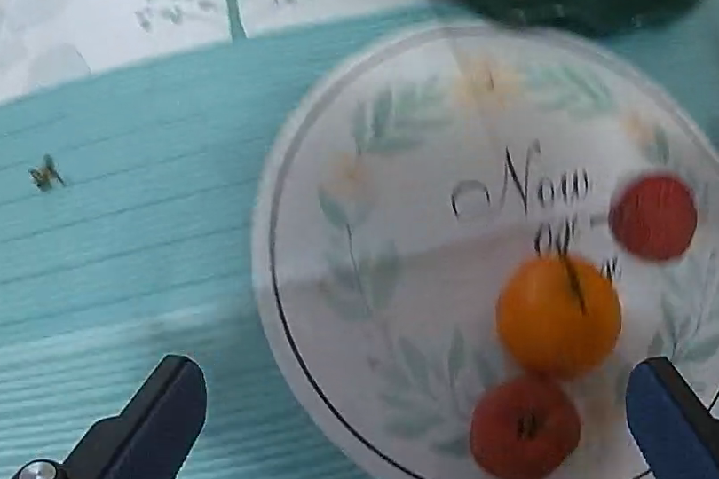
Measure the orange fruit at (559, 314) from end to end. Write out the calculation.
Actual size ≈ 3.8 cm
Endpoints: (544, 374), (575, 254)
Size in pixels = sqrt((575 - 544)^2 + (374 - 254)^2) = 124 px
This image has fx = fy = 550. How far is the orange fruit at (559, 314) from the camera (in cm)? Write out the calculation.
Distance = focal length * actual size / size in pixels = 550 * 3.8 / 124 = 16.9 cm
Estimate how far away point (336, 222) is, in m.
0.191
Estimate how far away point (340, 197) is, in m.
0.195
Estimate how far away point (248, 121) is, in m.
0.203
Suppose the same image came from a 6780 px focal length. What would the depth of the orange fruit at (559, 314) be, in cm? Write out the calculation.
Distance = focal length * actual size / size in pixels = 6780 * 3.8 / 124 = 207.8 cm
